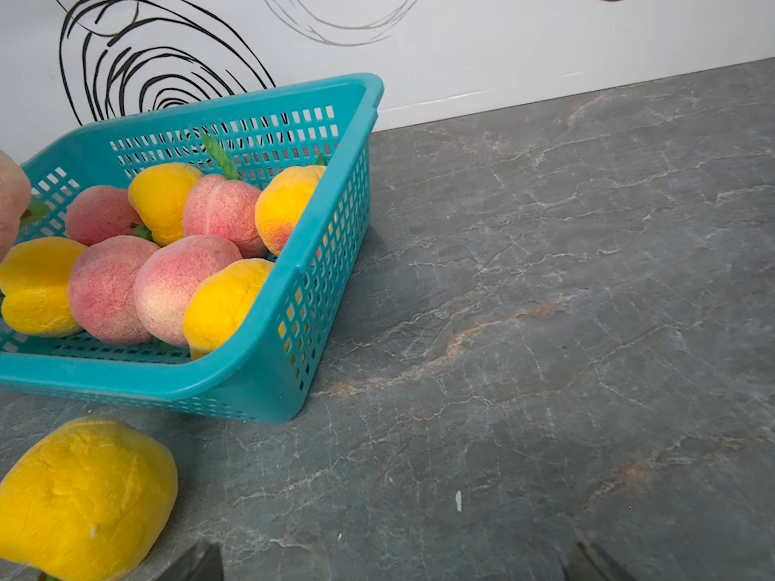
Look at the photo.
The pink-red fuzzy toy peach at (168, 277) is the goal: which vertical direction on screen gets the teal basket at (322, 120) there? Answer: Down.
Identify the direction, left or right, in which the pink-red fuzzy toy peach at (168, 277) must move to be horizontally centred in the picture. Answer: Right.
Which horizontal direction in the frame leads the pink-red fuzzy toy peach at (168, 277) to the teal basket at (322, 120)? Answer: Right.
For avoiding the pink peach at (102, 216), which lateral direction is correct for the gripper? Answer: Right.
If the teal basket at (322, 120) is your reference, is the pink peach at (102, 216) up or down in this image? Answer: Down.
